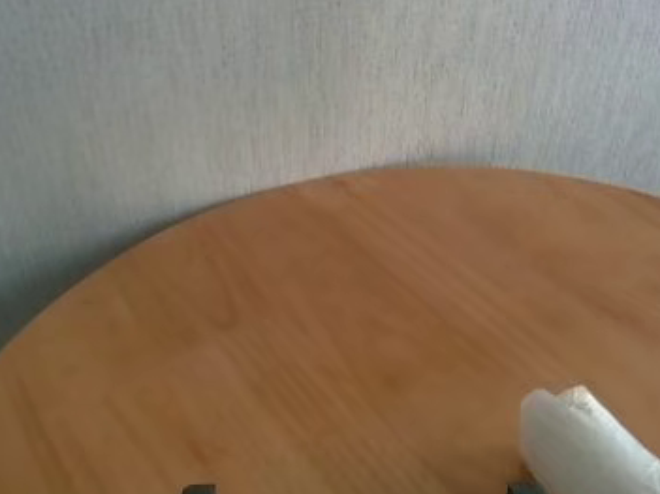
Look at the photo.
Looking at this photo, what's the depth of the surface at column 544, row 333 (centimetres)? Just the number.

43.4

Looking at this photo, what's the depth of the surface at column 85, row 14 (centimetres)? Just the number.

43.1

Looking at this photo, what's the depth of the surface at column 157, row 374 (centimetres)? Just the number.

41.2

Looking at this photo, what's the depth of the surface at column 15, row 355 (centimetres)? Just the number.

42.5

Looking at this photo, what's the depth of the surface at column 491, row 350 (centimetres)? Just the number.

42.4

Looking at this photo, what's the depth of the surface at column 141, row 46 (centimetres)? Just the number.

45.4

